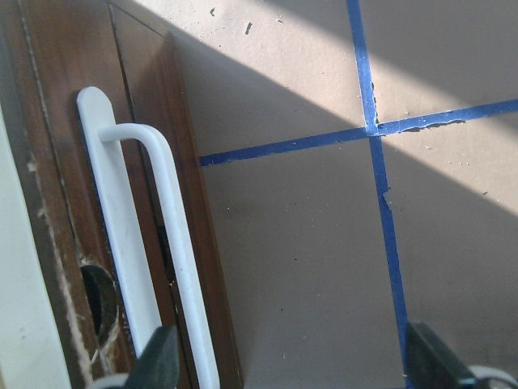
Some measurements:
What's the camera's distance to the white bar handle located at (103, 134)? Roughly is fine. 7 inches
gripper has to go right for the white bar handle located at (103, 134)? no
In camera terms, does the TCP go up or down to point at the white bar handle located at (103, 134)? up
